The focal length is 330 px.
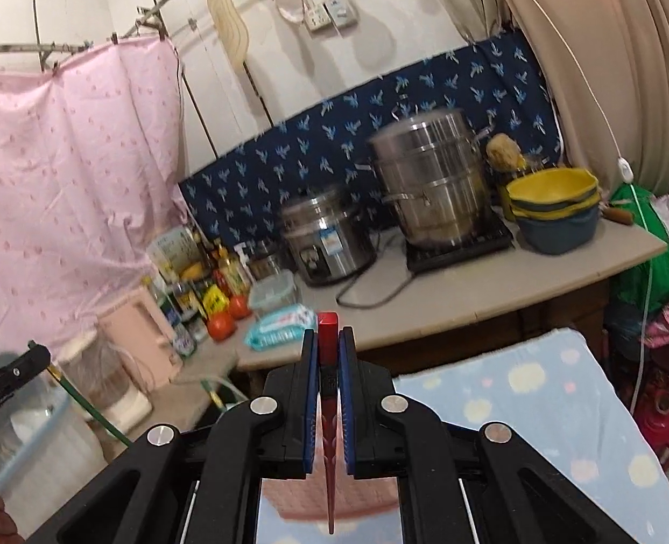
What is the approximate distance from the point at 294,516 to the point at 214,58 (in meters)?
1.473

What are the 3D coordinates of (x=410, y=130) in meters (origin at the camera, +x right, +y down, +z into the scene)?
(0.174, -0.318, 0.691)

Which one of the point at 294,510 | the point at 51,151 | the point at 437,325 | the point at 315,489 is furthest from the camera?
the point at 51,151

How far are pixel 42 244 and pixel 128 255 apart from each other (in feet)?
1.193

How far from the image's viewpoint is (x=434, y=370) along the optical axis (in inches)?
21.33

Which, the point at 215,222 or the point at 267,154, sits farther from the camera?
the point at 215,222

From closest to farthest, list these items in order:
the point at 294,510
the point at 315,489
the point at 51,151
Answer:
1. the point at 315,489
2. the point at 294,510
3. the point at 51,151

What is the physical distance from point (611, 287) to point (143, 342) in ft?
3.916

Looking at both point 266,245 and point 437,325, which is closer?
point 437,325

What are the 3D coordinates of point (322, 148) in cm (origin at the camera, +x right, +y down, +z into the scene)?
(-4.2, -41.9, 108.7)

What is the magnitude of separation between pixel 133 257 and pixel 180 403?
2.065ft

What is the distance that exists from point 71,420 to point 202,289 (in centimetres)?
71.1

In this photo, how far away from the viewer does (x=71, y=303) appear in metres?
0.722

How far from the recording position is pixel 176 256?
1186 millimetres

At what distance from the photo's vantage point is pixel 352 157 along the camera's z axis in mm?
1083

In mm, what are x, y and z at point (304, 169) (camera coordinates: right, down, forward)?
(-106, -359, 1136)

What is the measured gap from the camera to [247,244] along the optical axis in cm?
132.5

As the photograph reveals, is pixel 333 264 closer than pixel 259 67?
Yes

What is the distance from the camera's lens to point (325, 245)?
92.8 cm

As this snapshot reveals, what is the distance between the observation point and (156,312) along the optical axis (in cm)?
71.8

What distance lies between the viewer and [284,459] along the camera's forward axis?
0.063 metres

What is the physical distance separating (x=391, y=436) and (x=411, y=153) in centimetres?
73.6

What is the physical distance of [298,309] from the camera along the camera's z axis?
838mm
